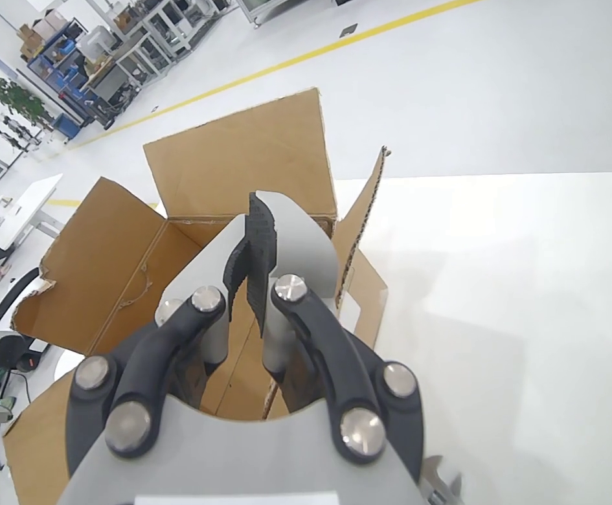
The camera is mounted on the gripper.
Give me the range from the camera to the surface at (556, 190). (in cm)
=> Roughly 37.3cm from the viewpoint.
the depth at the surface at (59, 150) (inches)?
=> That's 172.8in.
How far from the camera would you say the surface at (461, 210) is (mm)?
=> 419mm.
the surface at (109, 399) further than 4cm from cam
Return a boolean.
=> true
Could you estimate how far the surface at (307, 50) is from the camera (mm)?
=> Approximately 2256mm.
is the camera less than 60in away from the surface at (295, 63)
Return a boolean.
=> false
